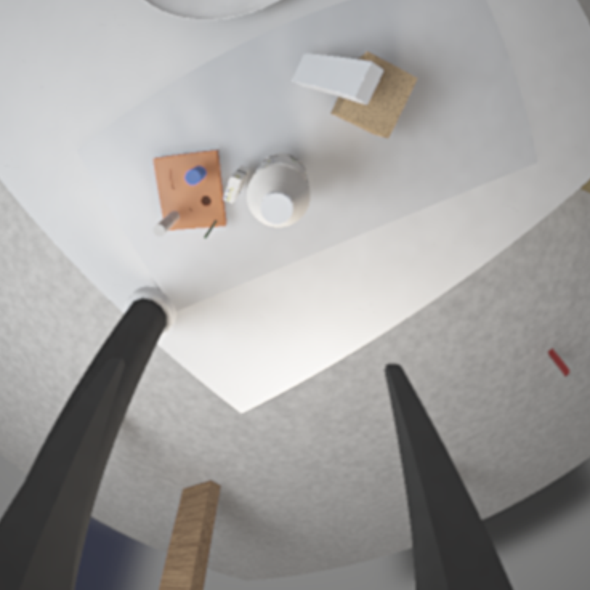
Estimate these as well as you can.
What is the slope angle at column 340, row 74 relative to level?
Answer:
60°.
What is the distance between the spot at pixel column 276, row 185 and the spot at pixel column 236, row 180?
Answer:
7.2 centimetres.
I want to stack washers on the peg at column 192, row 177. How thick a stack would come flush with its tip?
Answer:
3.4 centimetres.
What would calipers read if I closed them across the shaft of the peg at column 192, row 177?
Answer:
2.1 centimetres.
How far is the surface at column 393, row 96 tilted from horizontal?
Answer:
0°.
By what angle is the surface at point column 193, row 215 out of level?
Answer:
0°.
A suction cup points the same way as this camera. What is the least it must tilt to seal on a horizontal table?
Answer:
30°.
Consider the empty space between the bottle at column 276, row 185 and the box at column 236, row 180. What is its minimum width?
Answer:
1.1 centimetres.
